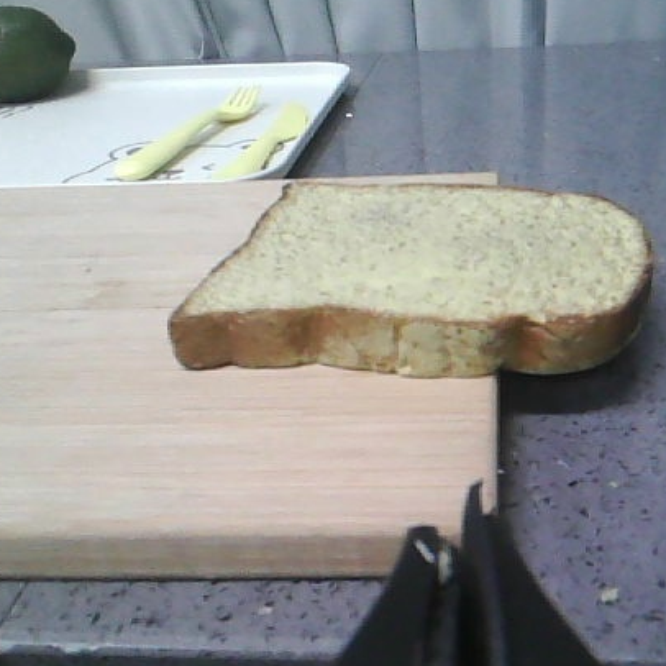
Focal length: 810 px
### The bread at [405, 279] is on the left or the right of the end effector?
To reach the bread at [405, 279], the hand has to go left.

